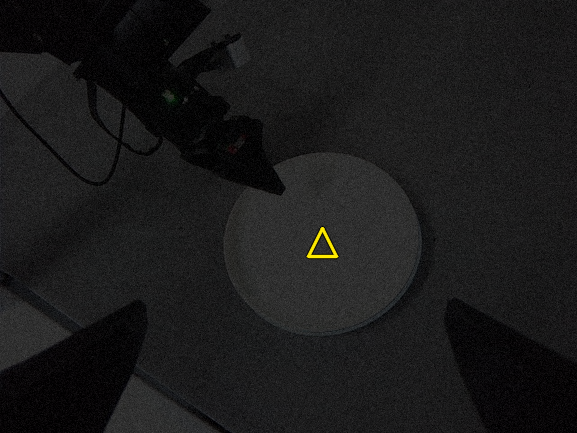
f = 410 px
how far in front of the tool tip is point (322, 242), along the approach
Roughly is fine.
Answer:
approximately 12 in
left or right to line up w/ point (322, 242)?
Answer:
right
